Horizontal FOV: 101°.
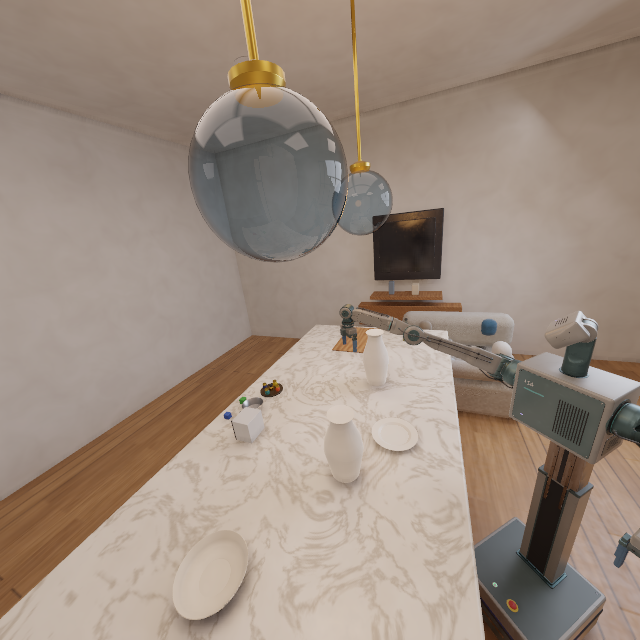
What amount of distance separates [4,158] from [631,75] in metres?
6.265

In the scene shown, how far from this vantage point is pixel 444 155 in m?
3.498

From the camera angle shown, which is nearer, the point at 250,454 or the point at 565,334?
the point at 565,334

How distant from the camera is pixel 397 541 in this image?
39.85 inches

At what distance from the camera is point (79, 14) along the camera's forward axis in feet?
5.561

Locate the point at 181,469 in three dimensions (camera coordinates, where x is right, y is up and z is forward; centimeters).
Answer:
(-76.7, -82.8, 144.0)

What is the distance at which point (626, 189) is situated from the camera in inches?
117.45

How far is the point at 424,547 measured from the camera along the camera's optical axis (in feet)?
3.231

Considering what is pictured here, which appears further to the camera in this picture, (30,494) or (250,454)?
(30,494)

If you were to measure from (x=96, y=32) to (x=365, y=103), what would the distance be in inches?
110.15

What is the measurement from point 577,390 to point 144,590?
1696 mm

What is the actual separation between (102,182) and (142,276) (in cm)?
117.4

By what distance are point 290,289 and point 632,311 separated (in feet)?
16.232

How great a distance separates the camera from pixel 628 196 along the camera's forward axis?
2.996 m

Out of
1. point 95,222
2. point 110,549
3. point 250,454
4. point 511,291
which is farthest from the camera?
point 511,291

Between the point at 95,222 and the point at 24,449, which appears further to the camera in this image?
the point at 95,222

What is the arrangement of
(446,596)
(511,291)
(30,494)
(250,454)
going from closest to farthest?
(446,596) < (250,454) < (30,494) < (511,291)

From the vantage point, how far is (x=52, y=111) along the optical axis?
2.725 m

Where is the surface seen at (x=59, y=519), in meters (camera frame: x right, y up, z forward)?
(-2.256, -1.728, 2.253)

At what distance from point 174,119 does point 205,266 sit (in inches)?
82.39

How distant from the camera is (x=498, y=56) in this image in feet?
8.793

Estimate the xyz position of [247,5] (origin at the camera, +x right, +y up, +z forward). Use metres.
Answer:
(-0.165, 0.714, 0.591)

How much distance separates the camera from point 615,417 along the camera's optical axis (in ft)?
2.719
